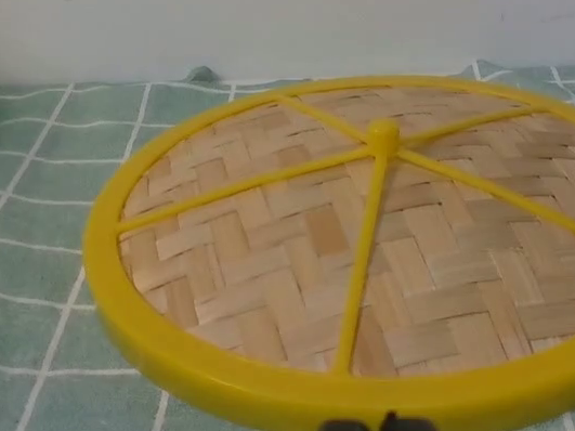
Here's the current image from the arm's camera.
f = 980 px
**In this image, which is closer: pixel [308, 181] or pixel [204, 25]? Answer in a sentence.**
Pixel [308, 181] is closer.

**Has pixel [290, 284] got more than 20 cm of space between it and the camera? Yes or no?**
yes

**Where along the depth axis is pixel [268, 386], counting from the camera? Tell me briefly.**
Estimated at 33.2 cm.

